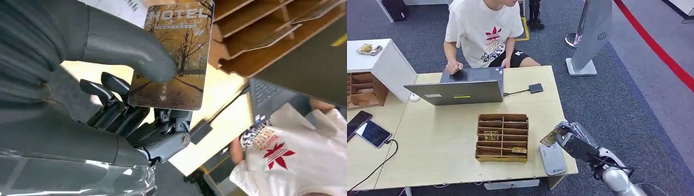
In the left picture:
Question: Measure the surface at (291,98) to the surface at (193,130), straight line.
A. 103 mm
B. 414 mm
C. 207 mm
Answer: B.

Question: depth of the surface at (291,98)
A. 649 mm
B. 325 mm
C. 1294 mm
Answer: A.

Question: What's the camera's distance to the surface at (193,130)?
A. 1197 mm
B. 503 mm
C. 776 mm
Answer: B.

